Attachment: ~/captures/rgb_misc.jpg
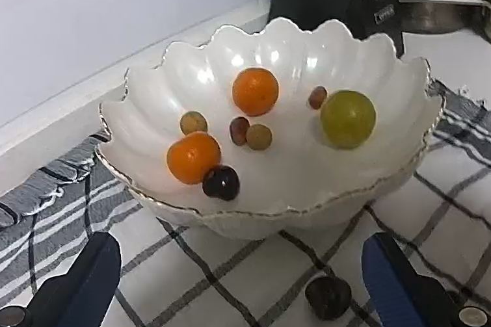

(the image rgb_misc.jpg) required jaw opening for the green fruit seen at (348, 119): 48 mm
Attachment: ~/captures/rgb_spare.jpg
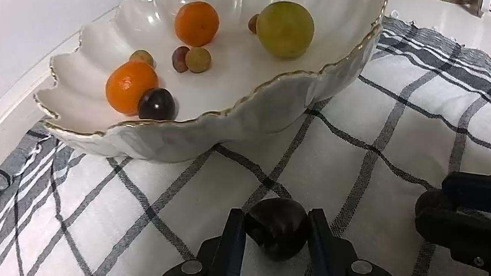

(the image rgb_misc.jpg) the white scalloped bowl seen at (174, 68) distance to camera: 415 mm
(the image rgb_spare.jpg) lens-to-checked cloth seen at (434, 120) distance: 172 mm
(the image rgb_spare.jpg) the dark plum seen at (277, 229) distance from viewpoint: 109 mm
